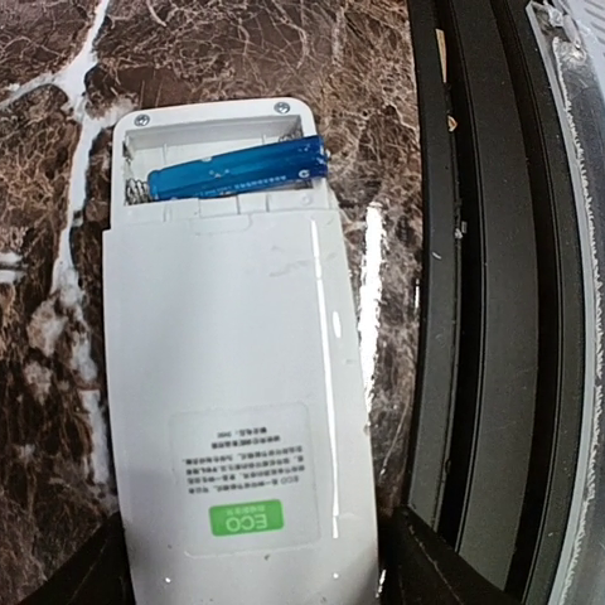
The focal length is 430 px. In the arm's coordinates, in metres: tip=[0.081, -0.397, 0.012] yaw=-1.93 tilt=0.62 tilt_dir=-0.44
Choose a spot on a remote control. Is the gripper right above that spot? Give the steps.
Remote control: pixel (226, 380)
Where the gripper would land: (263, 533)
Offset right in the picture ~ -0.007 m
Offset up in the picture ~ 0.037 m
Picture right, in the arm's axes = (cos(yaw), sin(yaw)) = (cos(-1.93), sin(-1.93)) = (-0.352, -0.936)
Picture up, in the arm's axes = (-sin(yaw), cos(yaw)) = (0.936, -0.352)
Move = offset right * picture right + offset up * picture up = -0.007 * (-0.352, -0.936) + 0.037 * (0.936, -0.352) = (0.037, -0.006) m
New position = tip + move = (0.081, -0.397) + (0.037, -0.006) = (0.118, -0.403) m
Length of the move = sqrt(0.037**2 + (-0.006)**2) = 0.037 m
Lined up (within 0.02 m)? 0.037 >= 0.02, so no
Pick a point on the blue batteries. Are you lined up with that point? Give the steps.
Blue batteries: pixel (238, 168)
Where the gripper would land: (263, 533)
Offset right in the picture ~ -0.005 m
Offset up in the picture ~ 0.085 m
Picture right, in the arm's axes = (cos(yaw), sin(yaw)) = (cos(-1.93), sin(-1.93)) = (-0.352, -0.936)
Picture up, in the arm's axes = (-sin(yaw), cos(yaw)) = (0.936, -0.352)
Move = offset right * picture right + offset up * picture up = -0.005 * (-0.352, -0.936) + 0.085 * (0.936, -0.352) = (0.081, -0.025) m
New position = tip + move = (0.081, -0.397) + (0.081, -0.025) = (0.162, -0.422) m
Length of the move = sqrt(0.081**2 + (-0.025)**2) = 0.085 m
Lined up (within 0.02 m)? 0.085 >= 0.02, so no
